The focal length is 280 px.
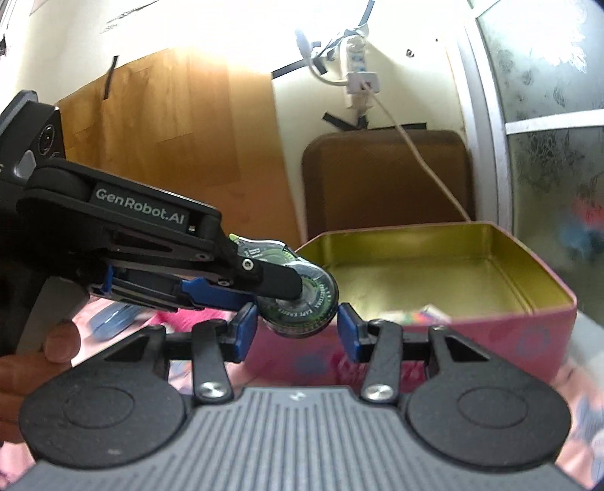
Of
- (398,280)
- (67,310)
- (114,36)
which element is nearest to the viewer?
(67,310)

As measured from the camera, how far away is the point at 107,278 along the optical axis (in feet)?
0.39

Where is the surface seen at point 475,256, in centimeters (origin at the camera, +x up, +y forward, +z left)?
(-2.5, 40.7, -30.6)

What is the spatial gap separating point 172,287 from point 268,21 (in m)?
0.60

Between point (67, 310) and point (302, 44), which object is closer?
point (67, 310)

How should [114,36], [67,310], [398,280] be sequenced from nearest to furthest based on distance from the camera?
[67,310] → [398,280] → [114,36]

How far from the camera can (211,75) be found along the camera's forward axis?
498 mm

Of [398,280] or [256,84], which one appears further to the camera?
[256,84]

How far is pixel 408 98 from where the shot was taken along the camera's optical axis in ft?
1.67

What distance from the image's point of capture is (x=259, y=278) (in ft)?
0.47

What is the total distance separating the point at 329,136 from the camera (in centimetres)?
51.9

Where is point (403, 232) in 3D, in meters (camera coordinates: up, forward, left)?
(0.016, 0.453, -0.183)

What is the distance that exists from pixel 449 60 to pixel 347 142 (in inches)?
13.53

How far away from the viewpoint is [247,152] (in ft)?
1.73

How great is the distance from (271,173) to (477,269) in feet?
1.34

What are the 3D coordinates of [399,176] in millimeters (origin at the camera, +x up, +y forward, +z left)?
(128, 520, -206)

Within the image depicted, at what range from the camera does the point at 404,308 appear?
331mm

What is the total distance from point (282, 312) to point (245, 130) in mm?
455

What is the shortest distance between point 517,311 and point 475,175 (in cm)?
38.4

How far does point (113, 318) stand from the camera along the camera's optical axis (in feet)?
1.17

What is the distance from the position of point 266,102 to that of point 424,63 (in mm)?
368

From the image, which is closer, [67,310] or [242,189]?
[67,310]

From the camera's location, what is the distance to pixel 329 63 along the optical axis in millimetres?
490
